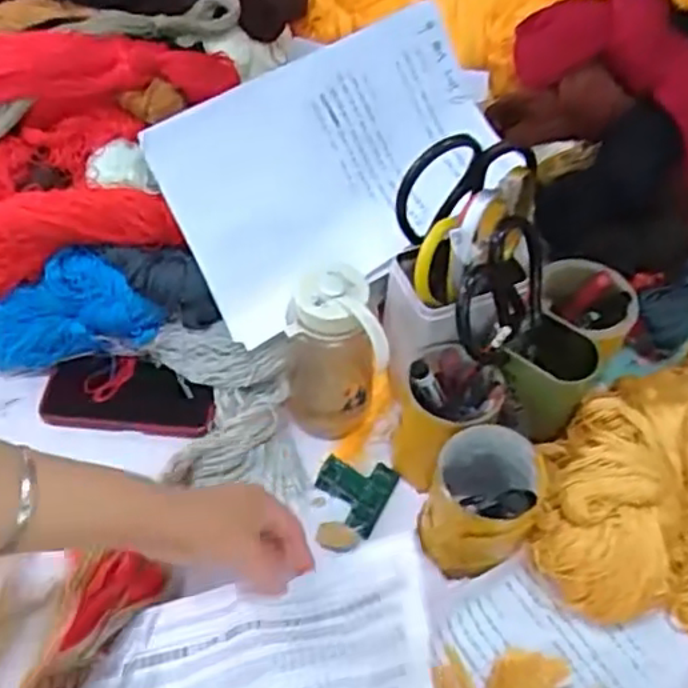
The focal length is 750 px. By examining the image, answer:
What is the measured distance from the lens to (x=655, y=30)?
2.308 ft

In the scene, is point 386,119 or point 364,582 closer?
point 364,582

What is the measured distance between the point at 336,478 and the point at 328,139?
0.314m

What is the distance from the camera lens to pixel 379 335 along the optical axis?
1.902ft

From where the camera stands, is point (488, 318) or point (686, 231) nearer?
point (488, 318)

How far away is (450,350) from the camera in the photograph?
2.113 ft

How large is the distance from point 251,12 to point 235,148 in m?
0.170

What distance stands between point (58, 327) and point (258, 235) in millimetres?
221

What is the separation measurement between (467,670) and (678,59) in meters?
0.594

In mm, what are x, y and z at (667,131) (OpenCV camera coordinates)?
(321, -211, 752)

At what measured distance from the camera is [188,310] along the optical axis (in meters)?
0.720

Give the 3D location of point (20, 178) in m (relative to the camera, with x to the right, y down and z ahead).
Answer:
(-0.305, -0.157, 0.704)

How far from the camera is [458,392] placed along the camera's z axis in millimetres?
648

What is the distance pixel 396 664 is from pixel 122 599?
0.244 meters

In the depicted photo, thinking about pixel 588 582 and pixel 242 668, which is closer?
pixel 242 668

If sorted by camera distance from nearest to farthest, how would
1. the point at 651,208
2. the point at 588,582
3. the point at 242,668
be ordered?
the point at 242,668 < the point at 588,582 < the point at 651,208

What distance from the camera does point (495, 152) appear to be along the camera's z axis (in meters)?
0.602

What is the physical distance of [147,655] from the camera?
574 millimetres

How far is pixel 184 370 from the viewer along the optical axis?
28.61 inches

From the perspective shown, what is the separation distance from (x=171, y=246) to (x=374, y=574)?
34.9cm

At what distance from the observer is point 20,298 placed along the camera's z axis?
2.316 ft

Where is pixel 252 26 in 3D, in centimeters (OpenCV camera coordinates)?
(-9.4, -32.8, 77.5)

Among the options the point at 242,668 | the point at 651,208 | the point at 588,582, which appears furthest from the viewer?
the point at 651,208
